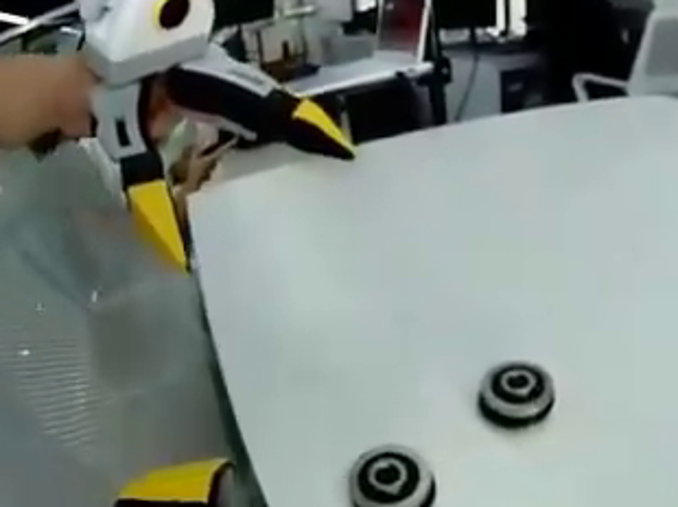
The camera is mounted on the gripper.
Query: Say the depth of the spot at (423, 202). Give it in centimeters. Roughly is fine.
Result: 53 cm from the camera.
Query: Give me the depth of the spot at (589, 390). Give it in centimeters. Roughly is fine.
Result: Estimated at 25 cm.
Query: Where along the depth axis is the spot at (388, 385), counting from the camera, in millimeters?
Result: Somewhere near 288 mm.
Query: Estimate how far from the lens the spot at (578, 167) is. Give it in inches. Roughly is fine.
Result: Maybe 22 in.
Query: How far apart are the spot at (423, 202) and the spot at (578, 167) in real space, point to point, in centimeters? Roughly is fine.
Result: 24 cm
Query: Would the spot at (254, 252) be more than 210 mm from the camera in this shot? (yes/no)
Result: Yes.
